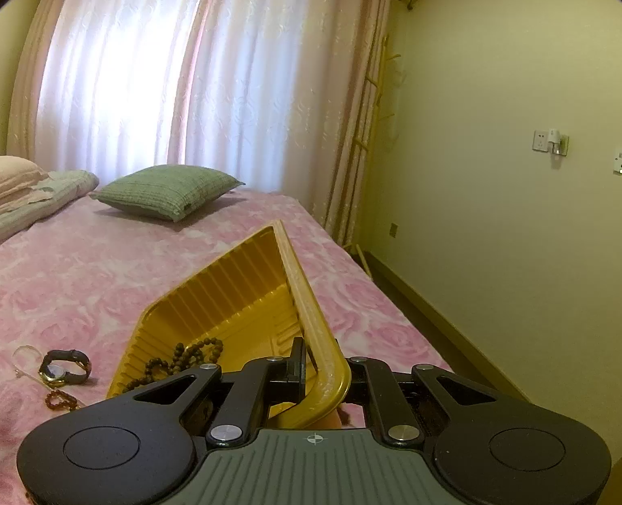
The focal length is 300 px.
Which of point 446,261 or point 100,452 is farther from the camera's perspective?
point 446,261

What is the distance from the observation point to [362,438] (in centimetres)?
5.2

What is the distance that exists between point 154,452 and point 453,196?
64.42 inches

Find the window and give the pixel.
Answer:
(153,74)

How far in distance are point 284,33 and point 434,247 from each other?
164.3 cm

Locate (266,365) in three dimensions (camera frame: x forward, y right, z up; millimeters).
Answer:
(91, -14, -36)

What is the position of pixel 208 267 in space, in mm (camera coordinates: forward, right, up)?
(335, -118, -16)

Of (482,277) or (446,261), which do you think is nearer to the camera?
(482,277)

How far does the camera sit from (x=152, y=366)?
24.5 cm

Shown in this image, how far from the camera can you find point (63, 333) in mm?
299

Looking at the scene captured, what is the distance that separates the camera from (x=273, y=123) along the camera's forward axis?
180.9cm

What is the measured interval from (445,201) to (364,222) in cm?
80.4

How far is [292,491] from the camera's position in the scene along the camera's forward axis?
3.8cm

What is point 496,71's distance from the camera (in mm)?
1052

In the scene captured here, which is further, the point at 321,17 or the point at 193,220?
the point at 321,17

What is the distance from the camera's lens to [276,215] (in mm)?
998

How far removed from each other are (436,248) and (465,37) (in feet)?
4.092

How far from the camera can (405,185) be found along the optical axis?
1871 millimetres
